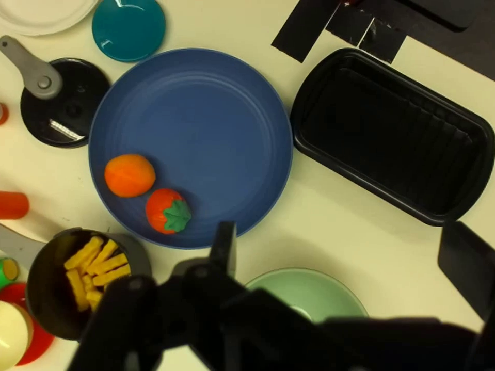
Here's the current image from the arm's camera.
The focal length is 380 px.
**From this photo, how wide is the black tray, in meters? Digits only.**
0.155

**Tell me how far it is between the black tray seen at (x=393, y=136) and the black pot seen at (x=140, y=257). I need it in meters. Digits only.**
0.358

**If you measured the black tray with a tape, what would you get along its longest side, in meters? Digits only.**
0.261

